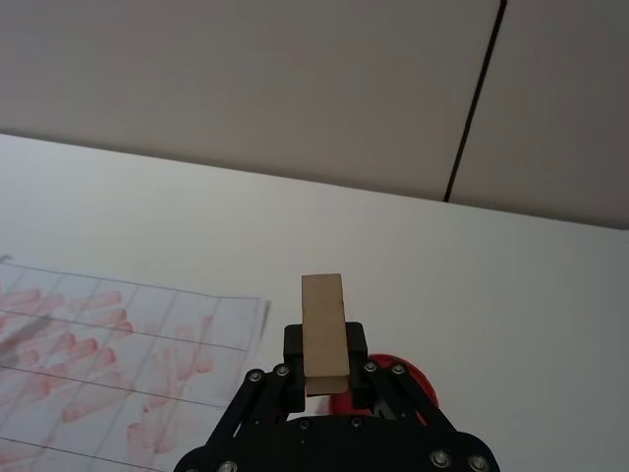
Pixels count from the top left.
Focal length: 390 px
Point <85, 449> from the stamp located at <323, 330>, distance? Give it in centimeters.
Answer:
Roughly 18.9 cm.
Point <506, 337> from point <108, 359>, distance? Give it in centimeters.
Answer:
Roughly 29.0 cm.
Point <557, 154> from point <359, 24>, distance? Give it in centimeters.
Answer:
Roughly 20.6 cm.
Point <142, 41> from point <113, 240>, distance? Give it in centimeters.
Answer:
Roughly 19.0 cm.
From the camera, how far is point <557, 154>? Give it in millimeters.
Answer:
337 mm, roughly.
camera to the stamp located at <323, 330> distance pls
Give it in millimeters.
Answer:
160 mm, roughly.
